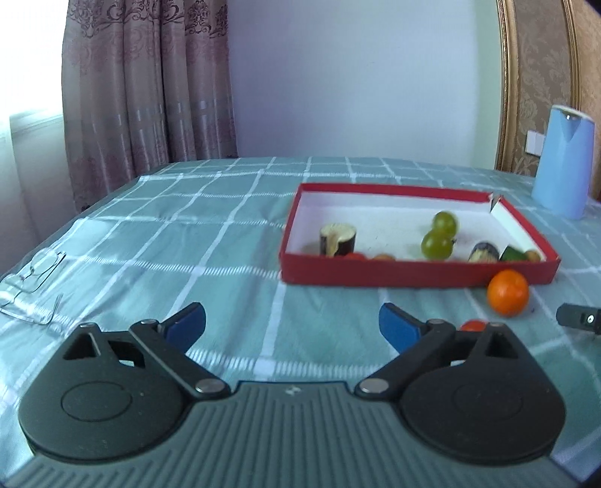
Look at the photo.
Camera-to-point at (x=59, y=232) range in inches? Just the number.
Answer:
14.3
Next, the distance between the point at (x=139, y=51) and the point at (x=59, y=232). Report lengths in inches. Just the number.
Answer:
26.2
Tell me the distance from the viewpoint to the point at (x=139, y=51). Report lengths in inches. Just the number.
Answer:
25.6
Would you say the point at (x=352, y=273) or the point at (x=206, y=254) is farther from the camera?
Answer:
point at (x=206, y=254)
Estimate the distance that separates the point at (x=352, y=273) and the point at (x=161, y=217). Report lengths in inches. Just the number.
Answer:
11.8
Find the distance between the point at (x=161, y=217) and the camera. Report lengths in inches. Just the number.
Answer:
15.4
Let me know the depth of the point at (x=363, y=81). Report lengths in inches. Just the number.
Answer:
40.2
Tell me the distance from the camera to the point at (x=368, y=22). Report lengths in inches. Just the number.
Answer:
34.7
